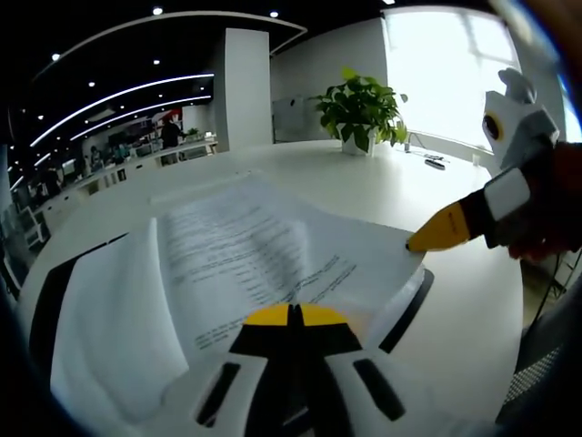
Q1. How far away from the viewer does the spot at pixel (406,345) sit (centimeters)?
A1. 9.0 cm

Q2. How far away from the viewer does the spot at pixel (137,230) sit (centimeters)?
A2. 21.8 cm

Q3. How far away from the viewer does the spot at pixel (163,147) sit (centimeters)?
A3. 336.8 cm

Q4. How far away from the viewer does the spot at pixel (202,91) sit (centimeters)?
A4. 490.2 cm

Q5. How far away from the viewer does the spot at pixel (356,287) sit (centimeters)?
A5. 12.7 cm

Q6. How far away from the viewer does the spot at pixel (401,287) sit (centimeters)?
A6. 11.6 cm

